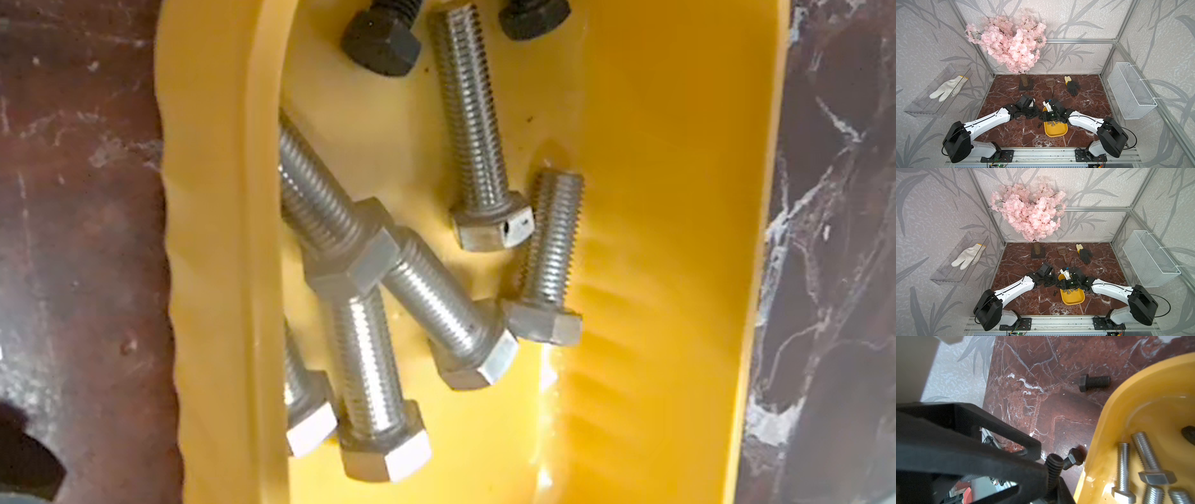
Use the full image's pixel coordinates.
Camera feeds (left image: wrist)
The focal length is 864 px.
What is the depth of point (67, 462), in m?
0.196
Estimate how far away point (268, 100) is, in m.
0.133
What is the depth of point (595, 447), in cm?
29.4
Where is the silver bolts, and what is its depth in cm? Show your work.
Location: (476, 121)
Edge pixels: (440, 21), (501, 247)
Size in pixels = √((501 - 440)² + (247 - 21)²) = 234 px
Actual size ≈ 6.1 cm
Distance = focal length × actual size / size in pixels = 864 × 6.1 / 234 = 22.5 cm
